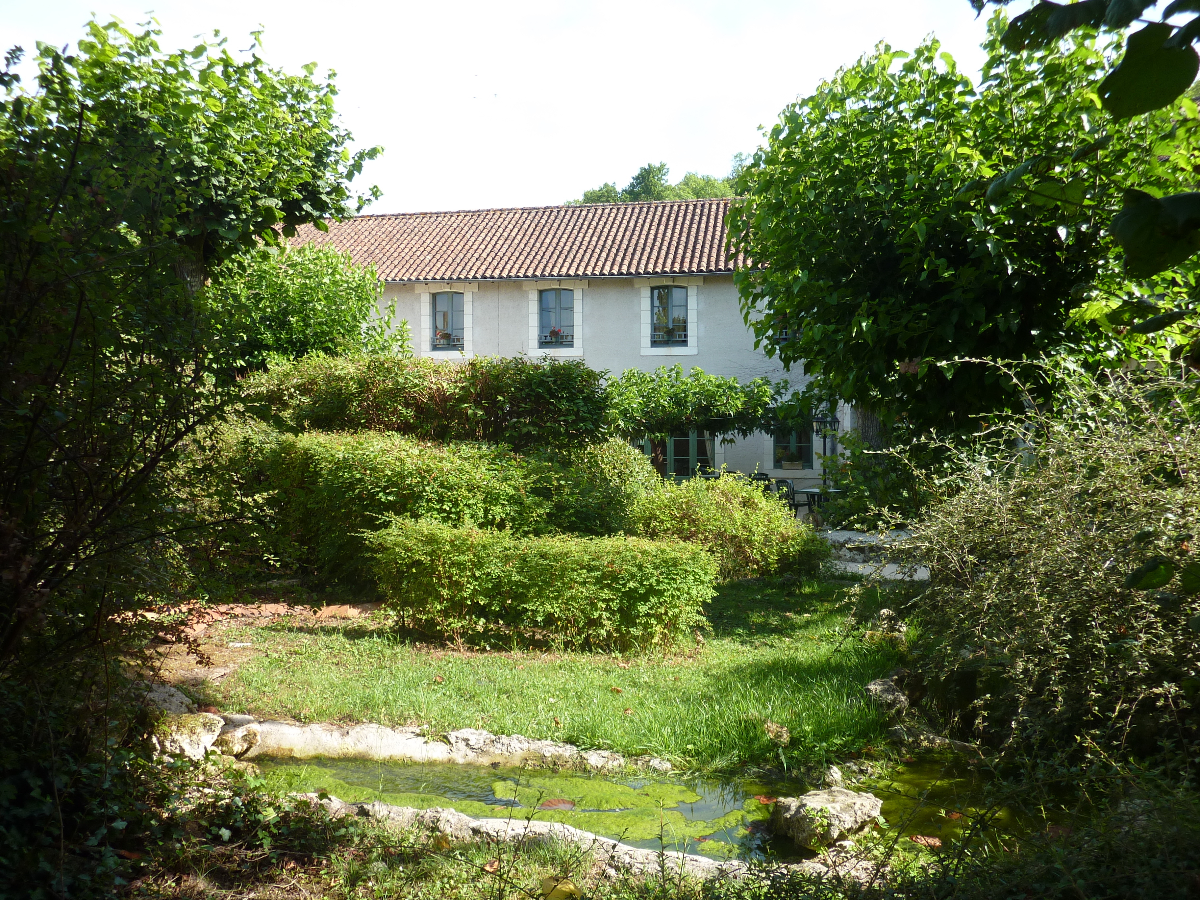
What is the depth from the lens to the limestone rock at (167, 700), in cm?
496.9
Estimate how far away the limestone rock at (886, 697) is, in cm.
538.3
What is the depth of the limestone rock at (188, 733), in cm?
428.1
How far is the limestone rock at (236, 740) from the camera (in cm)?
453.1
